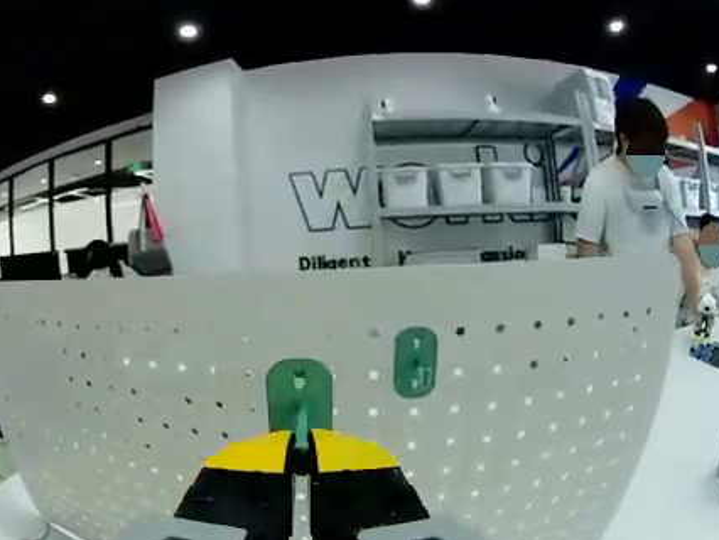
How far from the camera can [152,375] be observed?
218mm

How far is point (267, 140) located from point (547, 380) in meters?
2.738

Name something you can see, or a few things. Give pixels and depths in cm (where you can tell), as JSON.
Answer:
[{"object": "white pegboard mounting plate", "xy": [91, 356], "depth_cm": 22.0}, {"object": "green hook", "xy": [299, 394], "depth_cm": 12.2}, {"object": "person", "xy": [642, 196]}]

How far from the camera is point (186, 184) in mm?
2352

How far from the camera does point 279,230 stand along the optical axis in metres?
2.646

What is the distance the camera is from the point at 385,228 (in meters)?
2.596

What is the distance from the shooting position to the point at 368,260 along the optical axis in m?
2.653

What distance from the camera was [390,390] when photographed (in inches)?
8.28

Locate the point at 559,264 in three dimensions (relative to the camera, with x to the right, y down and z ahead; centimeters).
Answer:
(12.5, -0.3, 19.7)

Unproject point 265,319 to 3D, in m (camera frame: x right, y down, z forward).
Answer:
(-0.056, 0.030, 0.209)

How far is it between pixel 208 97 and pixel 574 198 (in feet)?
9.140

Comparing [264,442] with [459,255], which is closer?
[264,442]

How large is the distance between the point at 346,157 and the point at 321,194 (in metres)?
0.342

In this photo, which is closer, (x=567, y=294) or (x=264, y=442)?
(x=264, y=442)

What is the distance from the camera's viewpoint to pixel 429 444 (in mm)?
214

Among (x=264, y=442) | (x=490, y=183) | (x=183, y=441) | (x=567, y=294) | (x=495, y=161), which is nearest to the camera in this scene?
(x=264, y=442)

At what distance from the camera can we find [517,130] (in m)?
2.263

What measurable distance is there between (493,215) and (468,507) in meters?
2.586
